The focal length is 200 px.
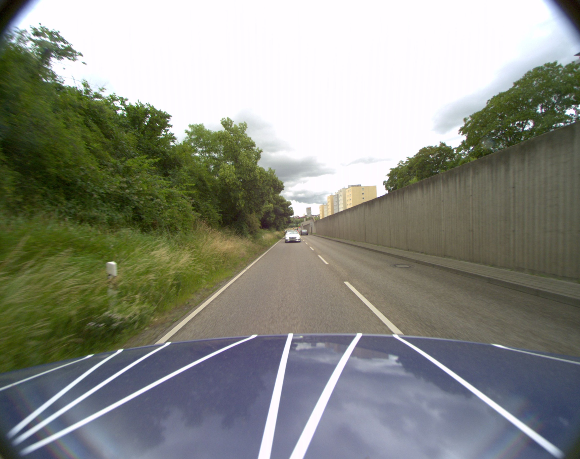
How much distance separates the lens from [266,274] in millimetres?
7775

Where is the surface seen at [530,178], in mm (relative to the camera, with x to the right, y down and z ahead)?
(5796, -1301, 4938)

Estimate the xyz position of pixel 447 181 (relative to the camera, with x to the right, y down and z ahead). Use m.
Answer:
(5.77, -1.84, 7.50)

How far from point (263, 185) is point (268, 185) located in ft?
1.39

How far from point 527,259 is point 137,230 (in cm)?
1165

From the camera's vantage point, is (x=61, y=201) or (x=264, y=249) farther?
(x=264, y=249)

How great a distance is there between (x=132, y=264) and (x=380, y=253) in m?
11.0

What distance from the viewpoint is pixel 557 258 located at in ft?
14.8

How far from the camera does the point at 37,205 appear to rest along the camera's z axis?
486 cm

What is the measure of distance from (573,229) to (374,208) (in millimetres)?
10285

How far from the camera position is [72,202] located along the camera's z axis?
5.56 m

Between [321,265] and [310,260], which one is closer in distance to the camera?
[321,265]

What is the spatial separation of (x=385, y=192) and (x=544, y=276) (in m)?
54.6

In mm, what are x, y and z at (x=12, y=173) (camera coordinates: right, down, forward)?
(-6207, -1288, 4535)

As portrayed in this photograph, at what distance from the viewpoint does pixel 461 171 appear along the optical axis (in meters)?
6.95

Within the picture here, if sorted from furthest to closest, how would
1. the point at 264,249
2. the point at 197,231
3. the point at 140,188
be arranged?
the point at 264,249 → the point at 197,231 → the point at 140,188

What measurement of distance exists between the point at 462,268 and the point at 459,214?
1.85m

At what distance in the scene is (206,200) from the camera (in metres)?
12.5

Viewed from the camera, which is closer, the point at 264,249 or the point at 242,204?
the point at 242,204

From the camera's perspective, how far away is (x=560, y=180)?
14.4 feet

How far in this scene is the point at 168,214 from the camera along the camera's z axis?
7989 millimetres

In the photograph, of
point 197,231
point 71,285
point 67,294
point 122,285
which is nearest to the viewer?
point 67,294

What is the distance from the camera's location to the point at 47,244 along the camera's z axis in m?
3.79
